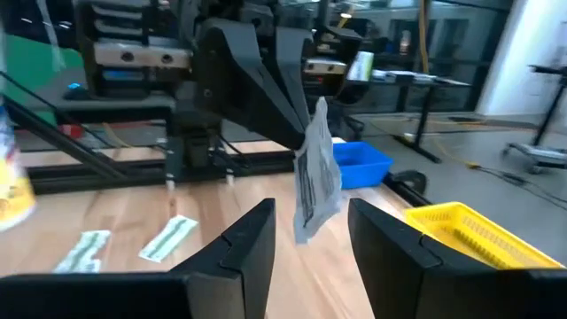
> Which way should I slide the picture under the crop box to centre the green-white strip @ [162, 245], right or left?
right
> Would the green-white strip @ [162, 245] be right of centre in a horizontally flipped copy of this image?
yes
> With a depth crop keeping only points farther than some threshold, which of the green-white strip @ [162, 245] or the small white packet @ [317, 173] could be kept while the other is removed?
the green-white strip
